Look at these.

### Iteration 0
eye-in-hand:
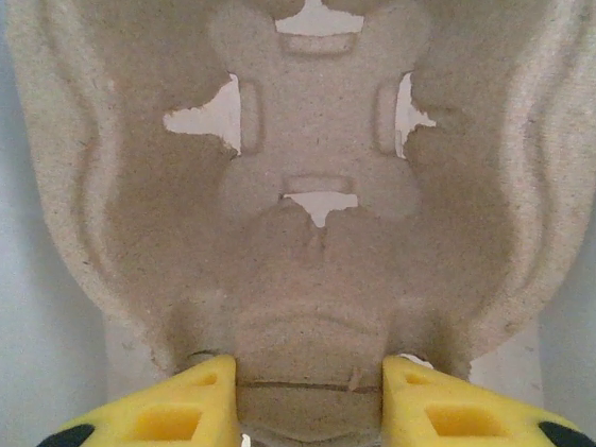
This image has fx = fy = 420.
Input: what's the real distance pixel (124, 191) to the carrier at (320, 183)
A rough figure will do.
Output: ~5cm
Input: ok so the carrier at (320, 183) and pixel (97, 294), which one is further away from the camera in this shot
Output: the carrier at (320, 183)
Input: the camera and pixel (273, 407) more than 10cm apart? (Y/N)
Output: N
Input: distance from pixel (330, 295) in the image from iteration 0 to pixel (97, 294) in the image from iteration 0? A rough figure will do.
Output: ~5cm
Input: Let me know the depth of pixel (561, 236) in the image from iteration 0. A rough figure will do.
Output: ~8cm

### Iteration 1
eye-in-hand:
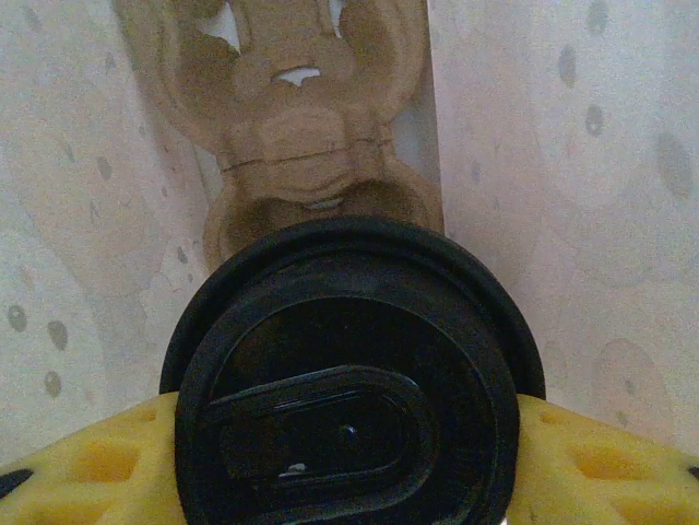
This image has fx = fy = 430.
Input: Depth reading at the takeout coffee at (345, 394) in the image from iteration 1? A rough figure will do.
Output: ~8cm
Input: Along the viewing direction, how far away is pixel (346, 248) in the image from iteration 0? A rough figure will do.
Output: ~10cm
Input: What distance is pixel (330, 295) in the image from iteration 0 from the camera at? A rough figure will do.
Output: ~9cm
